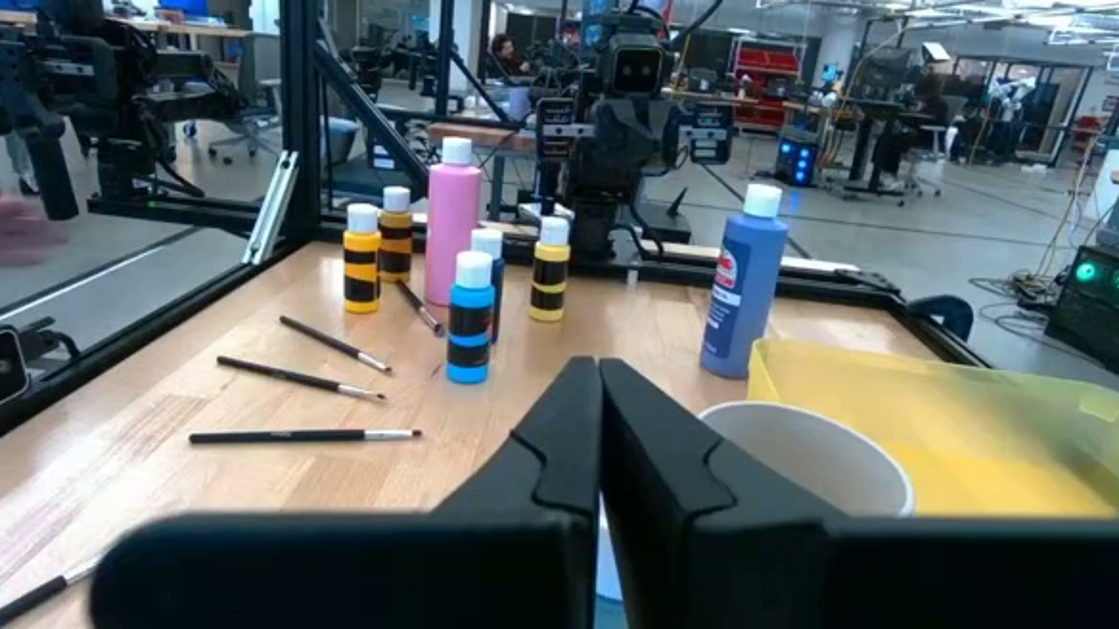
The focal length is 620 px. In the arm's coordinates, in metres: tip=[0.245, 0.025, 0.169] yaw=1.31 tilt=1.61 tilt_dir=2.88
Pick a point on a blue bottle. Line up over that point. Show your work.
Blue bottle: pixel (757, 232)
Spot straight below the gripper: below the picture
Offset right in the picture ≈ 0.167 m
Offset up in the picture ≈ 0.387 m
Picture right, in the arm's axes = (cos(yaw), sin(yaw)) = (cos(1.31), sin(1.31)) = (0.258, 0.966)
Picture up, in the arm's axes = (-sin(yaw), cos(yaw)) = (-0.966, 0.258)
Move = offset right * picture right + offset up * picture up = 0.167 * (0.258, 0.966) + 0.387 * (-0.966, 0.258) = (-0.331, 0.261) m
New position = tip + move = (0.245, 0.025) + (-0.331, 0.261) = (-0.086, 0.286) m
Distance to move = sqrt((-0.331)^2 + 0.261^2) = 0.422 m
Already lined up (within 0.02 m)? 0.422 >= 0.02, so no
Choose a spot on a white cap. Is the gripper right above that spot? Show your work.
White cap: pixel (472, 261)
Spot straight below the gripper: below the picture
Offset right in the picture ≈ -0.056 m
Offset up in the picture ≈ 0.344 m
Picture right, in the arm's axes = (cos(yaw), sin(yaw)) = (cos(1.31), sin(1.31)) = (0.258, 0.966)
Picture up, in the arm's axes = (-sin(yaw), cos(yaw)) = (-0.966, 0.258)
Move = offset right * picture right + offset up * picture up = -0.056 * (0.258, 0.966) + 0.344 * (-0.966, 0.258) = (-0.347, 0.035) m
New position = tip + move = (0.245, 0.025) + (-0.347, 0.035) = (-0.102, 0.060) m
Distance to move = sqrt((-0.347)^2 + 0.035^2) = 0.349 m
Lined up (within 0.02 m)? 0.349 >= 0.02, so no
